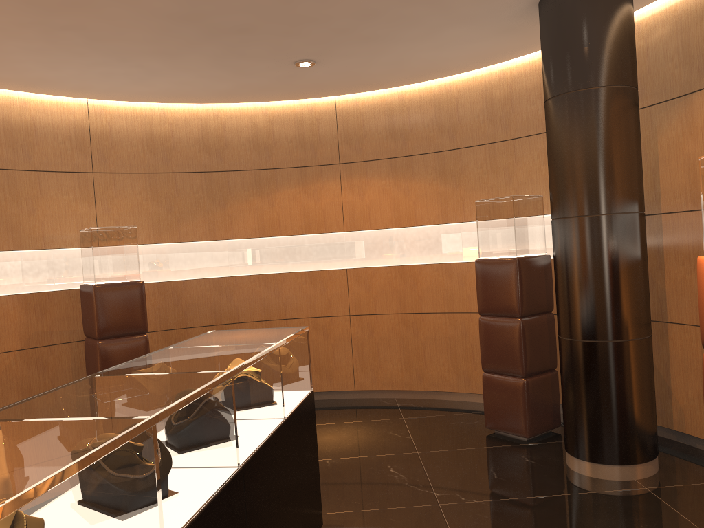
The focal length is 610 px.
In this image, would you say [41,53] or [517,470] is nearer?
[517,470]

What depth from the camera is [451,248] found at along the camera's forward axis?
20.6ft

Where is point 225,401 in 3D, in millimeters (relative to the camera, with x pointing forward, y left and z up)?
(2221, 459, -500)

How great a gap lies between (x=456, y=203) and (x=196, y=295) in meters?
2.93

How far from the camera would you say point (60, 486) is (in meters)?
1.28

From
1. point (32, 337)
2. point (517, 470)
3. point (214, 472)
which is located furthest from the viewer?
point (32, 337)

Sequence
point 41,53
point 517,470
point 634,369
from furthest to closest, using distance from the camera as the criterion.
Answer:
point 41,53, point 517,470, point 634,369

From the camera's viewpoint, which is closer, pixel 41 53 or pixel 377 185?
pixel 41 53

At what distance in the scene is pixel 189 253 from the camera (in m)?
6.55

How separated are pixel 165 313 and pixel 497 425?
356cm

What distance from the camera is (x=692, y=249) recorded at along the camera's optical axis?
441 centimetres

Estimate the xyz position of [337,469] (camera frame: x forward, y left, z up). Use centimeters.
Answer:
(462, 11, -155)

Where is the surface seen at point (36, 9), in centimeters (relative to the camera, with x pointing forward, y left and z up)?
(389, 201, 162)

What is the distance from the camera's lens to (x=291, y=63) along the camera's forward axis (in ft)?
17.5

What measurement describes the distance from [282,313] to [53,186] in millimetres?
2625

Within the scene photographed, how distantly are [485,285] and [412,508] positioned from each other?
202cm

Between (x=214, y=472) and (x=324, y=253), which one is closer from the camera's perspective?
(x=214, y=472)

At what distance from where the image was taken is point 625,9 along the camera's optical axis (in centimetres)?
402

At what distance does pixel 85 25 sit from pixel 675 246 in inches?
178

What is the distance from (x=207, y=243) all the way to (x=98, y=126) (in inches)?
62.7

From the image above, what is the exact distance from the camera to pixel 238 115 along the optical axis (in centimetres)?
667

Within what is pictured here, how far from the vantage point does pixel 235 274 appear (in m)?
6.68

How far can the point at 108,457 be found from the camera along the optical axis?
57.6 inches
